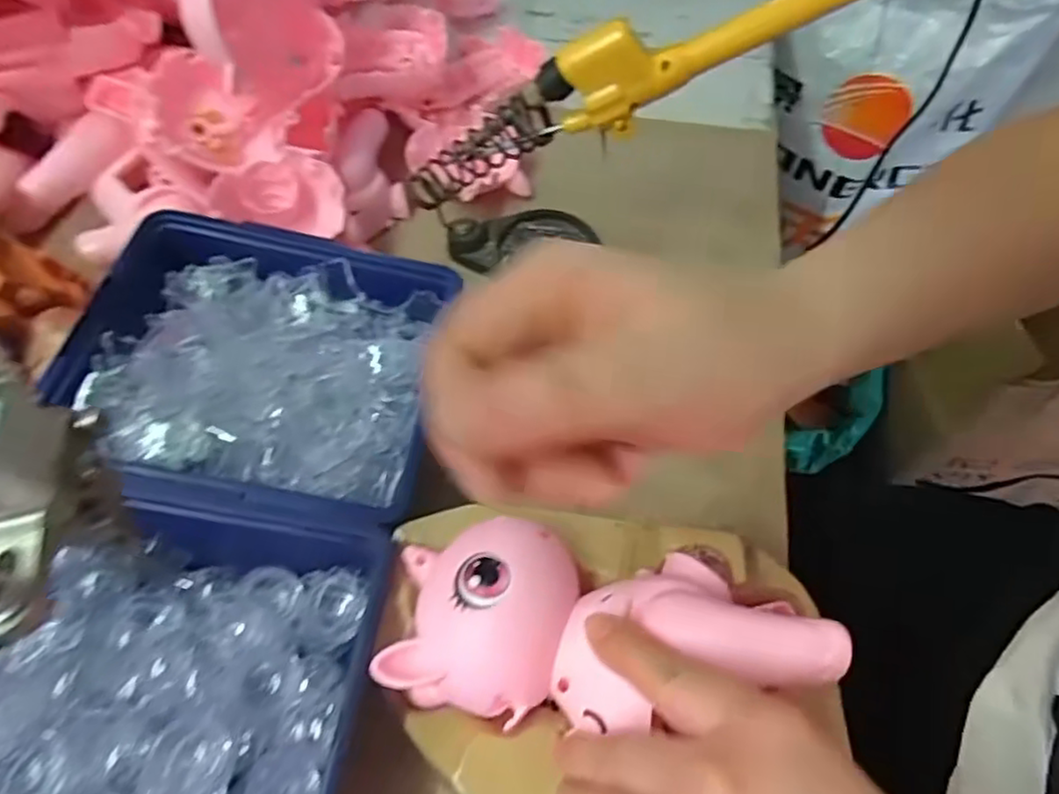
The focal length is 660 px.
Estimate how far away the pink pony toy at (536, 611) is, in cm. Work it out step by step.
Opposite edges: (414, 608), (845, 674)
Real size ≈ 15.5 cm
Apparent size = sqrt((845 - 414)^2 + (674 - 608)^2) = 436 px
Distance = focal length * real size / apparent size = 660 * 15.5 / 436 = 23.5 cm
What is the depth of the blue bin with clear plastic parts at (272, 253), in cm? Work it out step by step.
Opposite edges: (46, 368), (425, 449)
Real size ≈ 18.7 cm
Apparent size = sqrt((425 - 46)^2 + (449 - 368)^2) = 388 px
Distance = focal length * real size / apparent size = 660 * 18.7 / 388 = 31.8 cm
